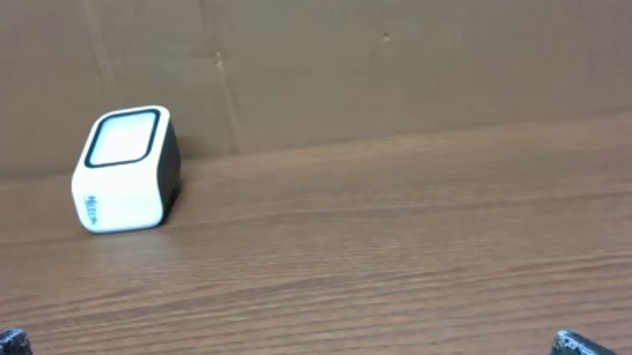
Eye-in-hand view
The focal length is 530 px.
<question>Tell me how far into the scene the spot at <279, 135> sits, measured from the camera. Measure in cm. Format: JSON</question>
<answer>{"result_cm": 64.2}</answer>
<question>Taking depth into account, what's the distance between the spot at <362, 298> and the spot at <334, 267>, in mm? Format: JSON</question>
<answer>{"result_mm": 43}</answer>
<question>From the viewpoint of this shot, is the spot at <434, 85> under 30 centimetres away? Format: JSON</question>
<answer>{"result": false}</answer>
